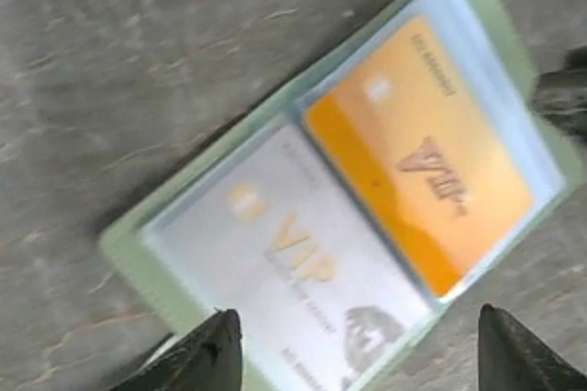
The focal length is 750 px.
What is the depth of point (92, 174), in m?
0.221
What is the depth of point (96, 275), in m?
0.227
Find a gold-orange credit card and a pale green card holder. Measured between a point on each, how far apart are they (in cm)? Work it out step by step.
Gold-orange credit card: at (401, 126), depth ≈ 25.0 cm
Pale green card holder: at (124, 250), depth ≈ 22.9 cm
Offset in the image plane ≈ 9.5 cm
Depth offset = 25.0 - 22.9 = 2.1 cm
Distance = √(offset in the image plane² + depth offset²) = √(9.5² + 2.1²) = 9.7 cm
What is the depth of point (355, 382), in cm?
26.4
